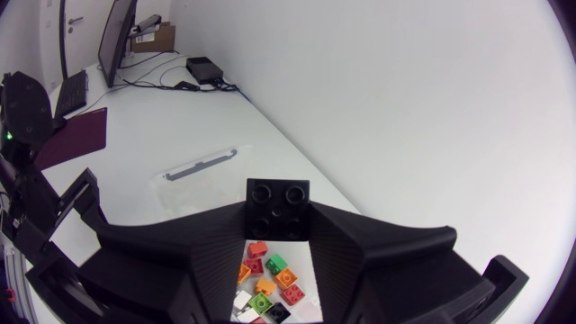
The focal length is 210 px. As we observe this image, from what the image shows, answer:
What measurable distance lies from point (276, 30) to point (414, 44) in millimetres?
456

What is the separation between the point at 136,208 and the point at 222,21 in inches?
37.10

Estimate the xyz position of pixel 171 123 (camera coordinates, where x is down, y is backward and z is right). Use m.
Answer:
(-0.089, -0.587, -0.347)

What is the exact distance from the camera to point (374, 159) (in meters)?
0.468

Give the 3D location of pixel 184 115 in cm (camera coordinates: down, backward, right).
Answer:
(-12.2, -63.6, -32.6)

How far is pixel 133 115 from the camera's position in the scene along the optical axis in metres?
0.565

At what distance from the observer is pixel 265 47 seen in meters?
0.673

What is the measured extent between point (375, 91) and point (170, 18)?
2.369 meters

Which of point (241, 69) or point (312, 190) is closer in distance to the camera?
point (312, 190)

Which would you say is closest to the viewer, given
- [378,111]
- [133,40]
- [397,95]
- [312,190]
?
[397,95]

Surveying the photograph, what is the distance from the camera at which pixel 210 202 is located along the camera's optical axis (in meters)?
0.340

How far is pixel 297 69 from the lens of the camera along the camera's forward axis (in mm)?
591

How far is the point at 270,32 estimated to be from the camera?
0.635 m

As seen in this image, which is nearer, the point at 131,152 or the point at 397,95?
the point at 397,95

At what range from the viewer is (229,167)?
0.329 meters

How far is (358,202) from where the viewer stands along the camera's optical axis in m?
0.531

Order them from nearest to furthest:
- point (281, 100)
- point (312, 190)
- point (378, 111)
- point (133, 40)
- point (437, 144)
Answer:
point (437, 144)
point (378, 111)
point (312, 190)
point (281, 100)
point (133, 40)

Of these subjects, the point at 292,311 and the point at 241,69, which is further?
the point at 241,69

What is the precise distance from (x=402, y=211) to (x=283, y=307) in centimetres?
35.4

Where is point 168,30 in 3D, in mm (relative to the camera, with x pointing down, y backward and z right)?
(-1218, -1565, -1113)

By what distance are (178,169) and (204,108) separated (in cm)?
49.5

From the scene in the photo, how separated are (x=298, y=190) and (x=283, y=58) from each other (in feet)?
2.040

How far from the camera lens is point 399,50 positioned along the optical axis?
1.129ft
